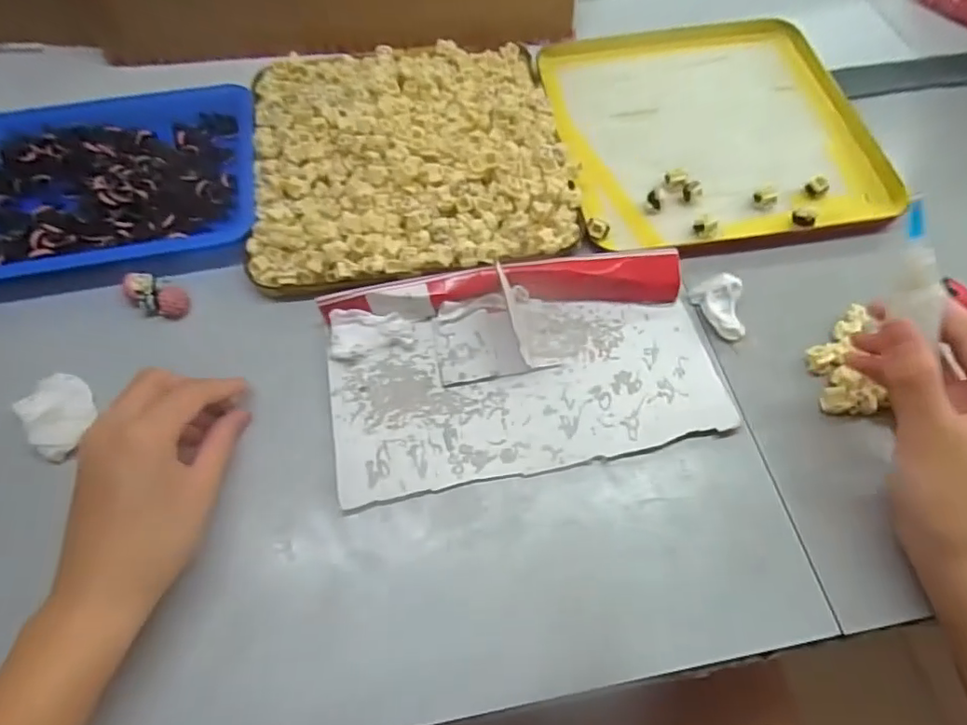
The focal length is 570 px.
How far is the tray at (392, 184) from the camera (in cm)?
43.3
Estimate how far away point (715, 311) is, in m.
0.37
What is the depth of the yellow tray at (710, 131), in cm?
46.8
